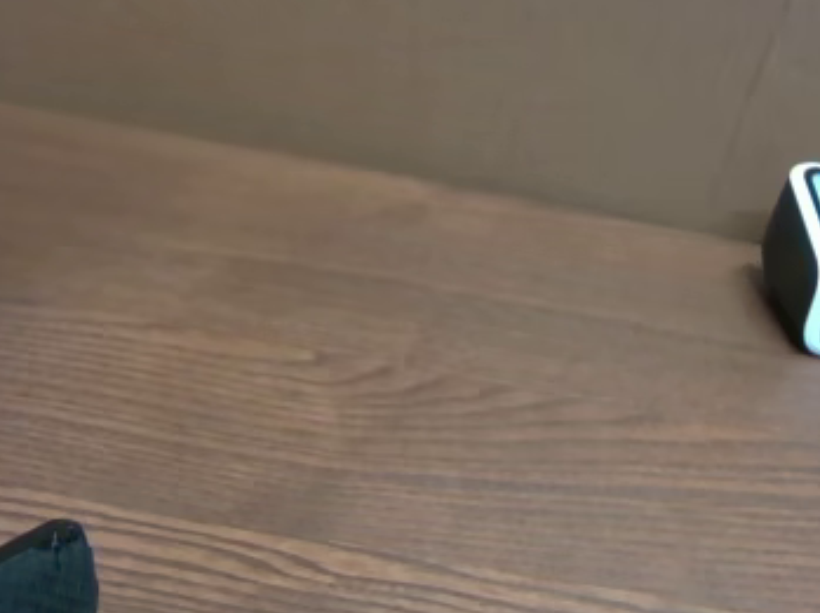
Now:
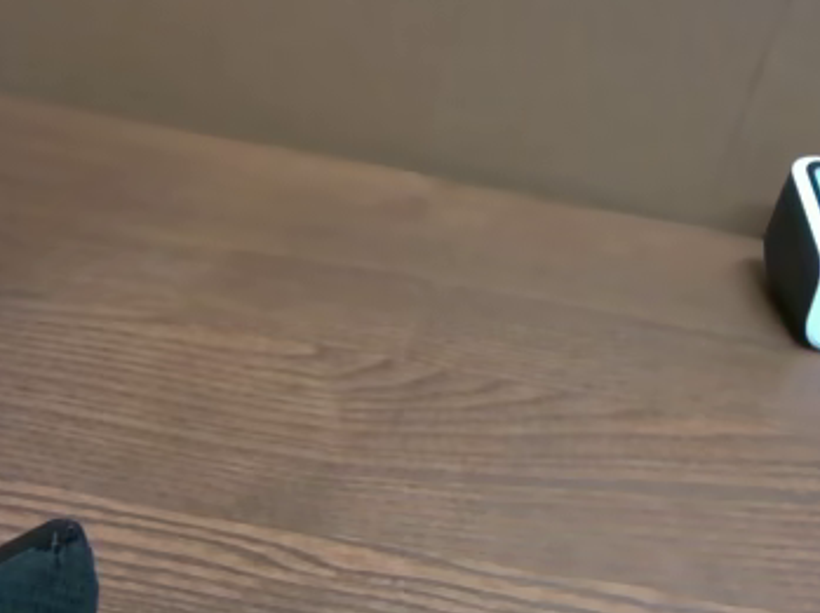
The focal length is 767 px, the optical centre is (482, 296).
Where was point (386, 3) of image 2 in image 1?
[385, 10]
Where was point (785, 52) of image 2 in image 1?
[783, 59]
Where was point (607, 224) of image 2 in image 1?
[605, 230]
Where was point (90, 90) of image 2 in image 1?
[90, 96]
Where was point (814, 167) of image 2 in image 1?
[811, 174]
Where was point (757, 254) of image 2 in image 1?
[755, 260]
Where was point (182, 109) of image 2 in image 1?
[181, 115]
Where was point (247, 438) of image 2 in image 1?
[247, 444]
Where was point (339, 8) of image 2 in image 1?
[338, 15]
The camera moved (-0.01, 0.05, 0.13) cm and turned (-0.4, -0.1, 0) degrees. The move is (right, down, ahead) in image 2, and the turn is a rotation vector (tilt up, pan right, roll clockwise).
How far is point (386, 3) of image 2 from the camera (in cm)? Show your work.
In image 1: (385, 10)
Lens distortion: small
With the camera's turn undone = (385, 10) rotated by (0.4, 0.1, 0) degrees = (386, 4)
Shift in y = 4 − 3 = 1 px, too small to triangulate
Estimated depth ≈ 57.8 cm
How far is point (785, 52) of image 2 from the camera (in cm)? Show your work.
In image 1: (783, 59)
Lens distortion: small
With the camera's turn undone = (783, 59) rotated by (0.4, 0.1, 0) degrees = (785, 53)
Shift in y = 53 − 52 = 1 px, too small to triangulate
Estimated depth ≈ 56.5 cm
